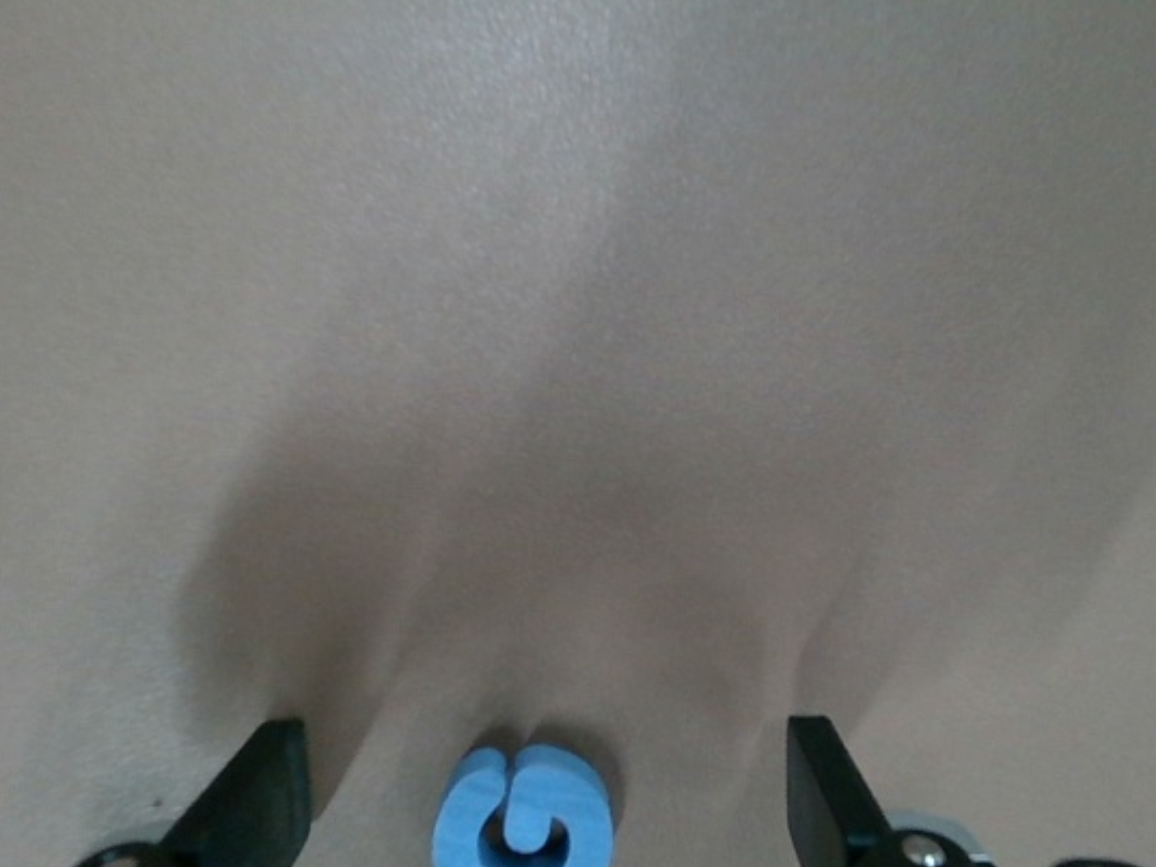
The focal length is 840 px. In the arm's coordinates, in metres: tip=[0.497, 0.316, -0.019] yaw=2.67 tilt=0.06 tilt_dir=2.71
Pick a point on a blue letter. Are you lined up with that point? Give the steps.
Blue letter: pixel (523, 837)
Going straight down, the gripper lands at: (547, 734)
Offset right in the picture: about -0.004 m
Offset up in the picture: about -0.009 m
Picture right, in the arm's axes = (cos(yaw), sin(yaw)) = (cos(2.67), sin(2.67)) = (-0.891, 0.454)
Picture up, in the arm's axes = (-sin(yaw), cos(yaw)) = (-0.454, -0.891)
Move = offset right * picture right + offset up * picture up = -0.004 * (-0.891, 0.454) + (-0.009) * (-0.454, -0.891) = (0.008, 0.006) m
New position = tip + move = (0.497, 0.316) + (0.008, 0.006) = (0.505, 0.322) m
Length of the move = sqrt(0.008^2 + 0.006^2) = 0.010 m
Lined up (within 0.02 m)? 0.010 < 0.02, so yes
